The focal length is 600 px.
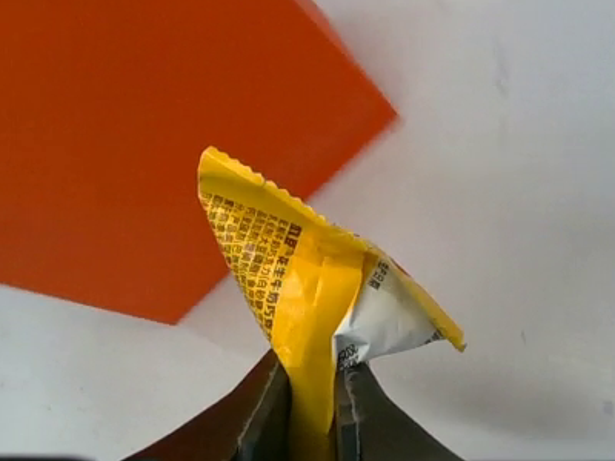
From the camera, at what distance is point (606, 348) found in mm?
277

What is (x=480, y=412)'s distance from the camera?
0.297 metres

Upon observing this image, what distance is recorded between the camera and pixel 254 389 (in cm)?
10.7

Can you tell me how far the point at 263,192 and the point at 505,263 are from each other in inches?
8.95

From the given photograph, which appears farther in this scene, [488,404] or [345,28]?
[345,28]

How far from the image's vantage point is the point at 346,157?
377mm

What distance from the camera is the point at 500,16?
367mm

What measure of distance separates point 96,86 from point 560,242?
0.761ft

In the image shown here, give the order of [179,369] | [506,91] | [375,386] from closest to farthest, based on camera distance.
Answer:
[375,386], [506,91], [179,369]

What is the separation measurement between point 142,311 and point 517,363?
0.771ft

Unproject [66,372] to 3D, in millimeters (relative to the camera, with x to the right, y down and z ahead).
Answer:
(-187, 110, 468)

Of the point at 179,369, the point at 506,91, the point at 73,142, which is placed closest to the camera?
the point at 73,142

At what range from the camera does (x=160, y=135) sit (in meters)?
0.297

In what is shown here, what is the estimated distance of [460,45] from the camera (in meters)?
0.374

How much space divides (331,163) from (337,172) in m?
0.011

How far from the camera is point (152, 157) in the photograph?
0.306 meters

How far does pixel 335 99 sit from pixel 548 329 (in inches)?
6.52

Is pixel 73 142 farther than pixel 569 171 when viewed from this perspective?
No

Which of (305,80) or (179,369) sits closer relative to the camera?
(305,80)

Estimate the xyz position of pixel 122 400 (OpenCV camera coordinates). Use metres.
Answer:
(-0.133, 0.122, 0.428)

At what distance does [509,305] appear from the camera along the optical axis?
308 mm

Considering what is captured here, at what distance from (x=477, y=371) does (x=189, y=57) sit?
20.6 cm

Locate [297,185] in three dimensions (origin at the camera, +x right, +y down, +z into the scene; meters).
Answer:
(-0.006, -0.027, 0.374)
